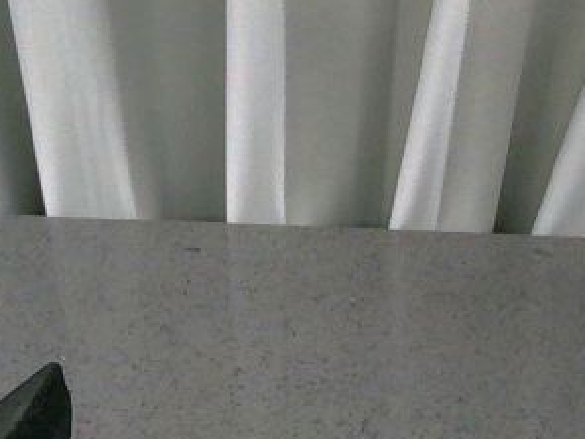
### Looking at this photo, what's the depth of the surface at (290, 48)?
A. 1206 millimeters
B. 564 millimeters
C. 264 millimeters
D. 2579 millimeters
B.

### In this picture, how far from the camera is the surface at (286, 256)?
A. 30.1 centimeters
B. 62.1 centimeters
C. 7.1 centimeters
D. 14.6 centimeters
B.

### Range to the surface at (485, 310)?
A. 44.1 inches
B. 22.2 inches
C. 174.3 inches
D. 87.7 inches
B.

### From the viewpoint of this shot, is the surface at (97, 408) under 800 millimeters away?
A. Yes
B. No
A.

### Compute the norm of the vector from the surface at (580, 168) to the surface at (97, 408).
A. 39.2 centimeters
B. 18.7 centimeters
A.

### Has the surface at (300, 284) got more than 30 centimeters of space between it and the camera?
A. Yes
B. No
A.

